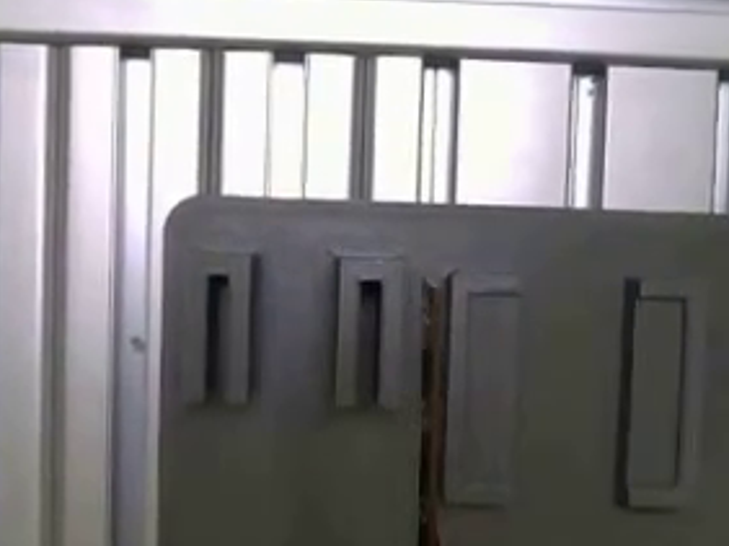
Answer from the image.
Depth reading at the surface at [435, 21], in cm? Roughly is fine. Tell me briefly.
27 cm.
From the viewpoint of this shot, is the grey fixture tray at [293, 516] under 20 cm away? Answer yes or no.
no
What's the distance to the surface at [373, 229] from the camera position, in cm? Roughly is fine. Tell me briefly.
26 cm or so.
If you stretched a string from the surface at [306, 503] straight to the surface at [414, 327], how long would it be, in cm? Roughly is fine. Tell me briefly.
Around 5 cm, point to point.
Are the camera and the surface at [306, 503] more than 10 cm apart? Answer yes or no.
yes
The surface at [528, 89] is how far from the grey fixture tray at [293, 516], in cm? Roughly is fine. Tell me briefly.
Best guess: 13 cm.
Estimate depth: the surface at [637, 65]. In cm, please. Roughly is fine. Tell me briefly.
Close to 27 cm.
